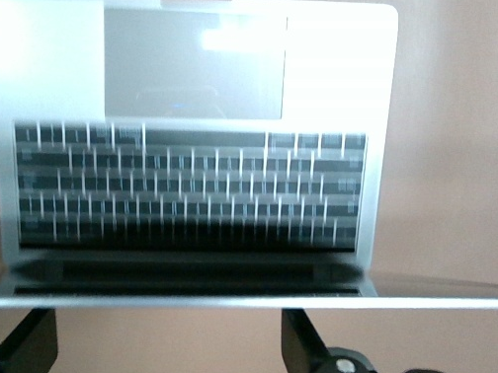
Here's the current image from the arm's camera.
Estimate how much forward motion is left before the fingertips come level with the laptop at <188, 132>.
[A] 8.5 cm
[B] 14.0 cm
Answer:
B
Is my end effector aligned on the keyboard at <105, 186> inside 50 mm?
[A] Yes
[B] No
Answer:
B
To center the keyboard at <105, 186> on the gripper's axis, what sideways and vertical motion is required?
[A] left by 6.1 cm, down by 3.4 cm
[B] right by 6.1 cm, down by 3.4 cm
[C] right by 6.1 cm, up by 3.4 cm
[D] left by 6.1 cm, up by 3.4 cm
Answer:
D
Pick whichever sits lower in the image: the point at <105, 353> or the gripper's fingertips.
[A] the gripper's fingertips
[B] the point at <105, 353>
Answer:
B
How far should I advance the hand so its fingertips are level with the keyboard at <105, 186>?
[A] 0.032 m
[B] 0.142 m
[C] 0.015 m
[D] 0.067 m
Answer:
B
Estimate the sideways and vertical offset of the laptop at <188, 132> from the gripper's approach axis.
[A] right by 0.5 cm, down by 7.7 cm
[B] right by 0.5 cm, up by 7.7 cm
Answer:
B
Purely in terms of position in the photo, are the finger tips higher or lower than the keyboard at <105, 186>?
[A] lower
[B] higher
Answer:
A
